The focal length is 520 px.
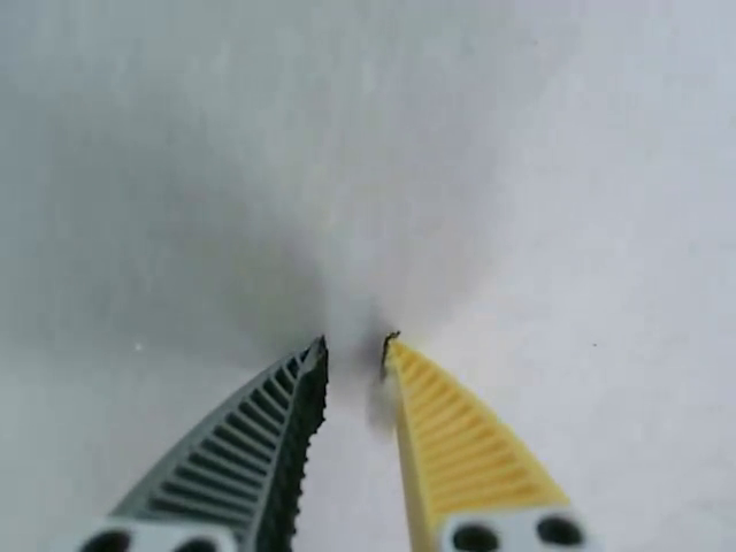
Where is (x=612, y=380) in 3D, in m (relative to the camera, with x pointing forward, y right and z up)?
(0.146, 0.068, -0.029)

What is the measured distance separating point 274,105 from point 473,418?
8.0 centimetres

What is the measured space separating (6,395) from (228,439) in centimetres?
8.3

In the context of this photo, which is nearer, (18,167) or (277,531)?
(277,531)

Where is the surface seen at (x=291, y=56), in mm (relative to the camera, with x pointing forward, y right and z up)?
(115, -17, 49)

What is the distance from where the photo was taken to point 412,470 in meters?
0.10

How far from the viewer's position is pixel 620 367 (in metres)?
0.14

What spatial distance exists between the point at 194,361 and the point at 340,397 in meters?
0.04

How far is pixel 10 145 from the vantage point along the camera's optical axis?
0.12 m

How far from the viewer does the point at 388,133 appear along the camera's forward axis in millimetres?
122

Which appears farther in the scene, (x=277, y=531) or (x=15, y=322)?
(x=15, y=322)

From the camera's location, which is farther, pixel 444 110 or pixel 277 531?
pixel 444 110

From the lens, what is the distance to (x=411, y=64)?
0.12 metres

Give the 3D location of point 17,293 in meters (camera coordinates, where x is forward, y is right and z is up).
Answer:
(0.129, -0.088, -0.004)

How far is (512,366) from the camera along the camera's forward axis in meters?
0.14

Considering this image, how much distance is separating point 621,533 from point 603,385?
54mm

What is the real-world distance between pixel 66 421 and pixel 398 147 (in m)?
0.11

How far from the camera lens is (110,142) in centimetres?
11.9

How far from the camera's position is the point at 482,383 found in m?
0.14

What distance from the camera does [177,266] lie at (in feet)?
0.42
